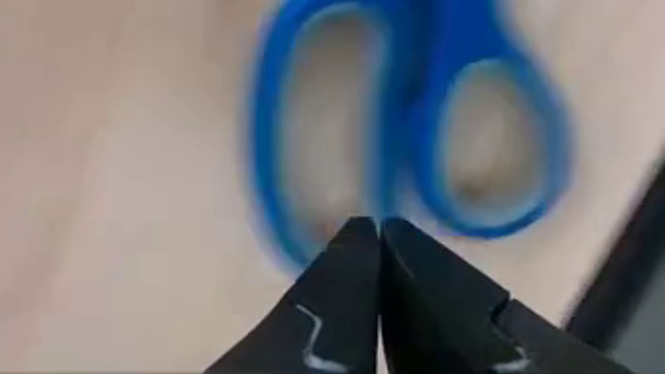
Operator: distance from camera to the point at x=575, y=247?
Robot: 18 centimeters
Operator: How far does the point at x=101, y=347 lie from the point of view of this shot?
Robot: 16 centimeters
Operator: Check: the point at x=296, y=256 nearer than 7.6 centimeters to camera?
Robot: no
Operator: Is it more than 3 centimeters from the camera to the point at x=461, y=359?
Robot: yes
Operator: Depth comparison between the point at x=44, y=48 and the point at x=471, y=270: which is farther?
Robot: the point at x=44, y=48
